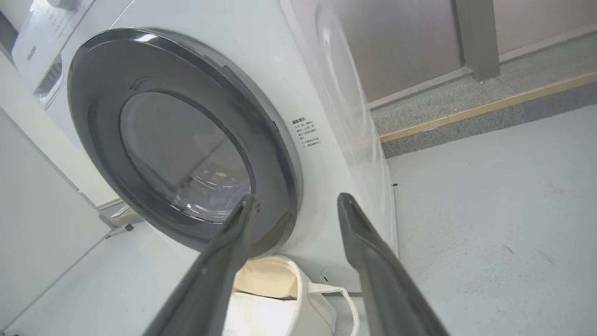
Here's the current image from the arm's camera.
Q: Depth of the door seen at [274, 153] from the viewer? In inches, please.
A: about 13 inches
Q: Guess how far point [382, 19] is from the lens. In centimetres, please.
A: about 103 centimetres
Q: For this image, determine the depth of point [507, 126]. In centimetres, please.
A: about 86 centimetres
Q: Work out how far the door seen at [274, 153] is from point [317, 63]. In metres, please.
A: about 0.15 metres
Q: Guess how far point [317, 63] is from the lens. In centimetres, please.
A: about 34 centimetres
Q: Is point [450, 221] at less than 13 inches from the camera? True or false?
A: false
